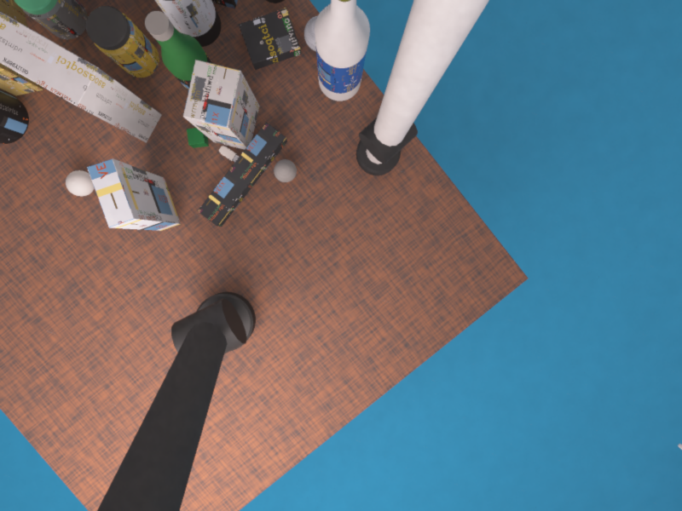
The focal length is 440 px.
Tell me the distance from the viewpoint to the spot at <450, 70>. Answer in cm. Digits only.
139.1

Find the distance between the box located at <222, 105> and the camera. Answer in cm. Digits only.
62.3

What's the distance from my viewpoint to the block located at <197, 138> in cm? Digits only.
75.8

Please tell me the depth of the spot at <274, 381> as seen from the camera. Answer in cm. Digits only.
80.3

